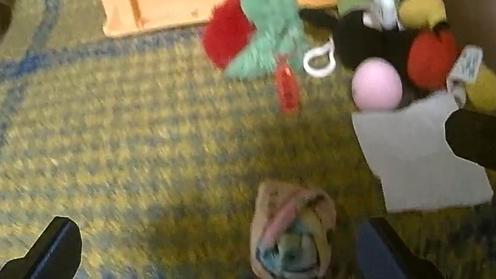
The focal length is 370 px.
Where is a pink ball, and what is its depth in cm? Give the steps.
Position in the image: (376, 84)
Edge pixels: (377, 57), (377, 110)
Size in the image = 110 − 57 = 53 px
Real size ≈ 3.6 cm
Distance = focal length × real size / size in the image = 370 × 3.6 / 53 = 25.1 cm
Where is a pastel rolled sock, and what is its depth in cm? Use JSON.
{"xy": [291, 243], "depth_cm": 16.1}
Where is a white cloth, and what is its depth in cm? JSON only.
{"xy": [418, 161], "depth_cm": 20.6}
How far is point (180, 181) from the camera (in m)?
0.236
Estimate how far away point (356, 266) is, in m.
0.177
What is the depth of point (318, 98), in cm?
27.3
